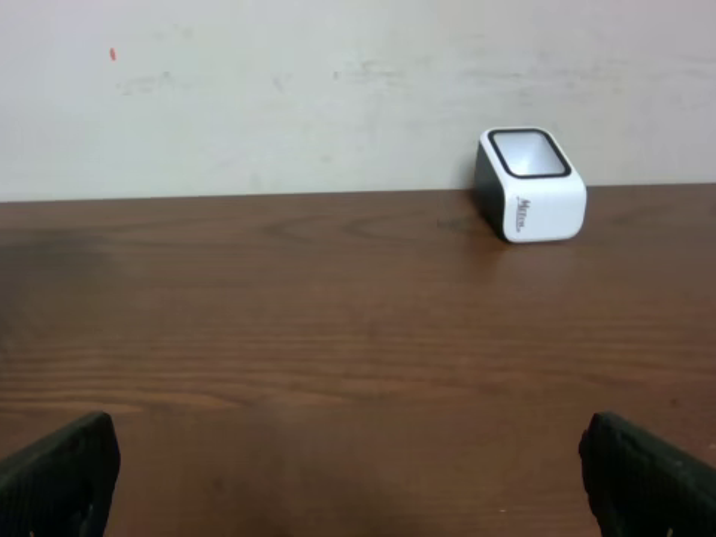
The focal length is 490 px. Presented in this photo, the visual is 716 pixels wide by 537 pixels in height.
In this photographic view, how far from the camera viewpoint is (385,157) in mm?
583

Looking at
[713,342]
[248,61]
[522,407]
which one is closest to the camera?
[522,407]

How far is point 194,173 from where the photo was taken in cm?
58.0

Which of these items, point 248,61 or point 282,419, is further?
point 248,61

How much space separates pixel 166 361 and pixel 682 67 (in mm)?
629

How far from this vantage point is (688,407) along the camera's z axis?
0.320 meters

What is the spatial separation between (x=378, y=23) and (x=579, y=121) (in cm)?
26.7

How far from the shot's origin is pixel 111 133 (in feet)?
1.803

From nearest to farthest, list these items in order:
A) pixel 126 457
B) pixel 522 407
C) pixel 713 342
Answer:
pixel 126 457 → pixel 522 407 → pixel 713 342

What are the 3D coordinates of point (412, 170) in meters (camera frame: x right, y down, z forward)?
(0.066, -0.119, 0.595)

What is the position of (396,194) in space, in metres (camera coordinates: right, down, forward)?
(0.047, -0.093, 0.611)

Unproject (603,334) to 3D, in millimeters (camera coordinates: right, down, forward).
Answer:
(192, 52, 383)

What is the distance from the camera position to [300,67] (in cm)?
52.2

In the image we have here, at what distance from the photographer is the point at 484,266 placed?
0.469m

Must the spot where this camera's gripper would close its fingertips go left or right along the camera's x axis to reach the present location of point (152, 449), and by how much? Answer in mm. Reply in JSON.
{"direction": "left", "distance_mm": 120}

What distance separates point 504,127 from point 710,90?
0.247m

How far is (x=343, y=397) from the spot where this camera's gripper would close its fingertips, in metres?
0.235

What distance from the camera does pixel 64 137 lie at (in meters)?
0.551

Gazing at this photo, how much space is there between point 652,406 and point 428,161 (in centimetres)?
36.5

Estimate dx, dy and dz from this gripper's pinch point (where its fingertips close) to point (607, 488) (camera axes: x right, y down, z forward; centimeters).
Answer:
(4.7, 0.4, -1.1)

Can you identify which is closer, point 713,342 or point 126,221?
point 713,342

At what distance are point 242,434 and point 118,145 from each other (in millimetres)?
416

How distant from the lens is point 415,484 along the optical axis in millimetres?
270

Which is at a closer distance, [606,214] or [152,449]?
[152,449]

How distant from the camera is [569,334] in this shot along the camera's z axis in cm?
38.2

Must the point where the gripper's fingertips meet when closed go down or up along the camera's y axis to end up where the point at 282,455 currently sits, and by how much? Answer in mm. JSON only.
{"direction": "down", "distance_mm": 77}

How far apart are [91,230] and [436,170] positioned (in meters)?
0.404
